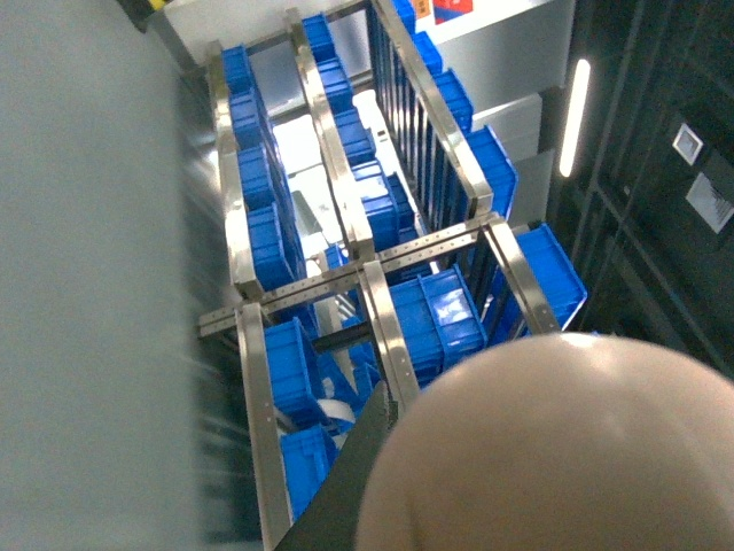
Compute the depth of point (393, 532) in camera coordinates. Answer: Depth: 6.9 cm.
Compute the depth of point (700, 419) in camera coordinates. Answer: Depth: 6.2 cm.
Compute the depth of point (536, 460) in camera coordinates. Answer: Depth: 6.4 cm.
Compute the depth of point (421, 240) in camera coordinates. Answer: Depth: 206.2 cm.
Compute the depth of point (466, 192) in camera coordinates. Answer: Depth: 201.6 cm.
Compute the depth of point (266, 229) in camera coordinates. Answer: Depth: 220.7 cm.
